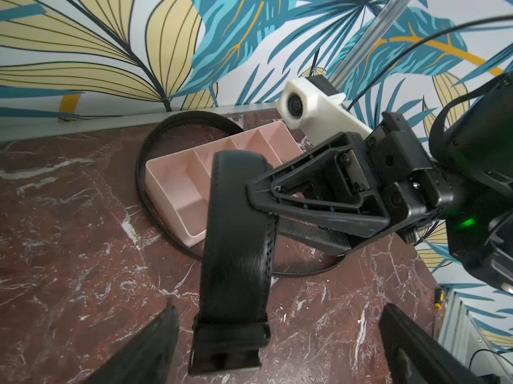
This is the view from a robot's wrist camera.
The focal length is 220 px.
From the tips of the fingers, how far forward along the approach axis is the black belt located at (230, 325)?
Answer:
Roughly 0.7 cm ahead of the tips.
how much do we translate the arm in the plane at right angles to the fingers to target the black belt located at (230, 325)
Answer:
2.5 cm left and 1.9 cm down should do it.
